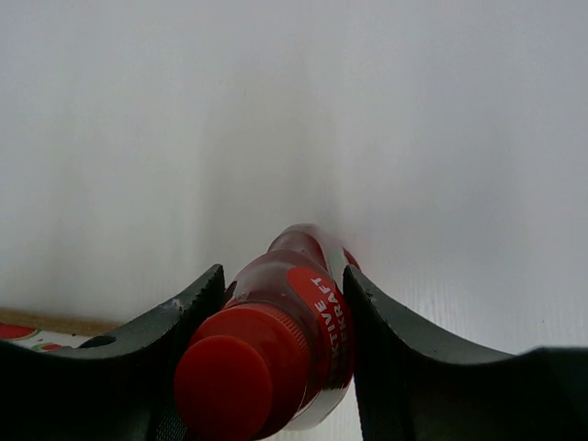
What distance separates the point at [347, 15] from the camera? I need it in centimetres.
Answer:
28.8 cm
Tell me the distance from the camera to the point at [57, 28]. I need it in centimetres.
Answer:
33.1 cm
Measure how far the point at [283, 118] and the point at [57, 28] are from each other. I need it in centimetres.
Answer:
23.7 cm
